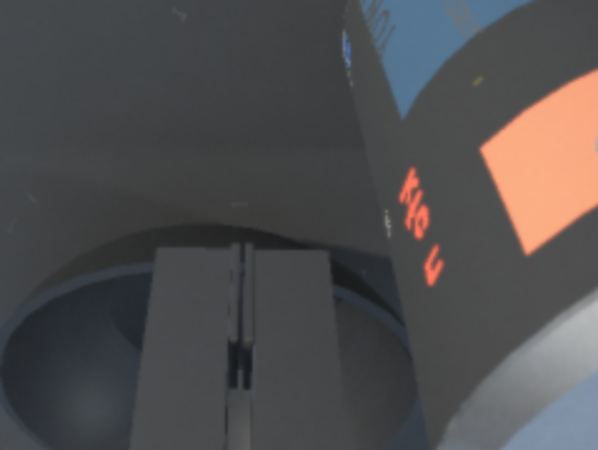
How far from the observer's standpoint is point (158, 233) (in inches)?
6.08

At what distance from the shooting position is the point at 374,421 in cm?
20.9

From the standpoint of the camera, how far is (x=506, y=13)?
0.284 ft

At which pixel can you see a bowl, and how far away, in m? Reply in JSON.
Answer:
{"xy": [101, 336], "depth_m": 0.210}

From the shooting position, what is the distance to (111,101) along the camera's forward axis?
158 millimetres

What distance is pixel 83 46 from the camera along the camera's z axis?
14.7 cm

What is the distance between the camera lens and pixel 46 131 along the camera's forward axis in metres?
0.163

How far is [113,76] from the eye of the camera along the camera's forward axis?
154 mm
